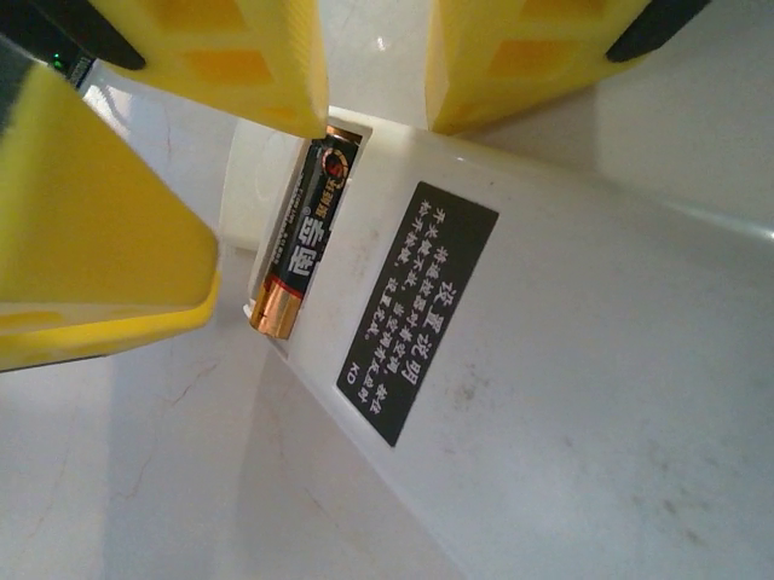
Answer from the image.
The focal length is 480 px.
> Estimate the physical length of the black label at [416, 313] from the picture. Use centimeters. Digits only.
3.7
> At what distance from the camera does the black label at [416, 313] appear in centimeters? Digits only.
7.1
